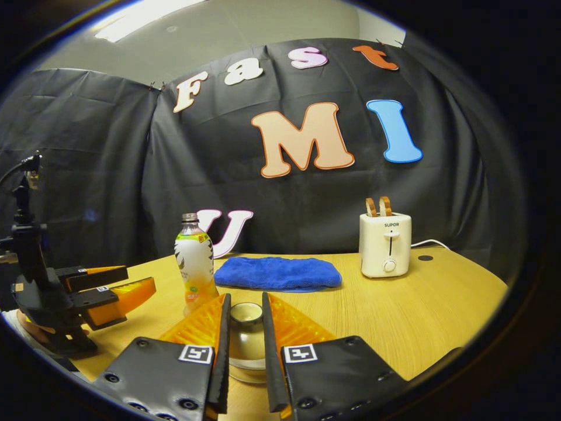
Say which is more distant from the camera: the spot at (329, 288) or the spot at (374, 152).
The spot at (374, 152).
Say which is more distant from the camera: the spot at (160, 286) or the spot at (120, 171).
The spot at (120, 171).
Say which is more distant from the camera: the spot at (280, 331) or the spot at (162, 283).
The spot at (162, 283).
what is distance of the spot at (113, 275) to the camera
About 19 cm.
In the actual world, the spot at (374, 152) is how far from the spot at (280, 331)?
About 74 cm.
